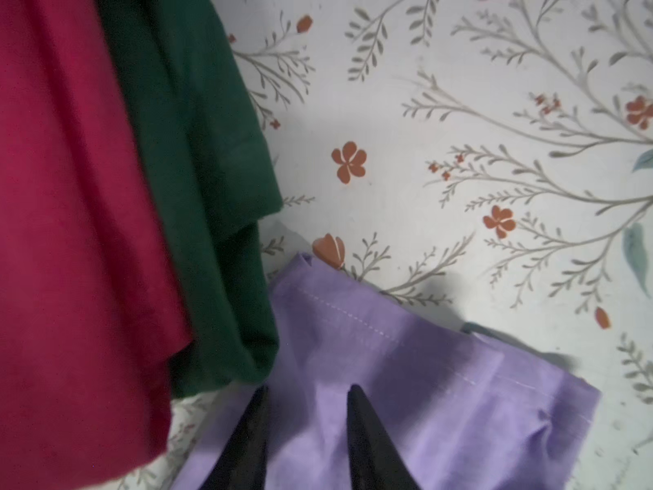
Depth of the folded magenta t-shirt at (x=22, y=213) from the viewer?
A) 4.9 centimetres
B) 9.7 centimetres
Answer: A) 4.9 centimetres
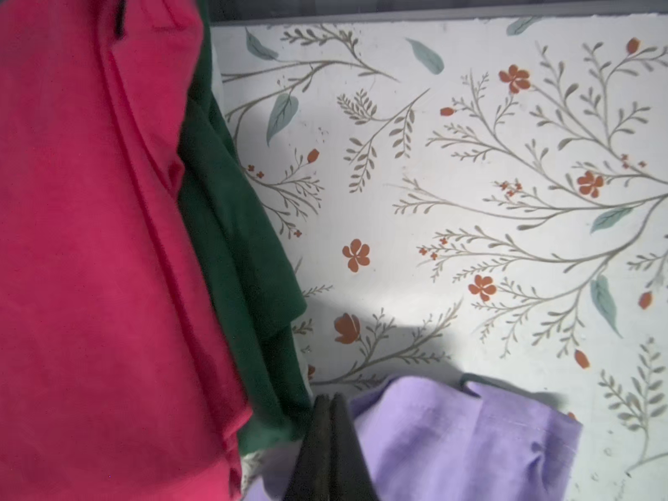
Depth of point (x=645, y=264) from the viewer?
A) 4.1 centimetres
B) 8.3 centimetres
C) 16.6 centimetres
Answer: C) 16.6 centimetres
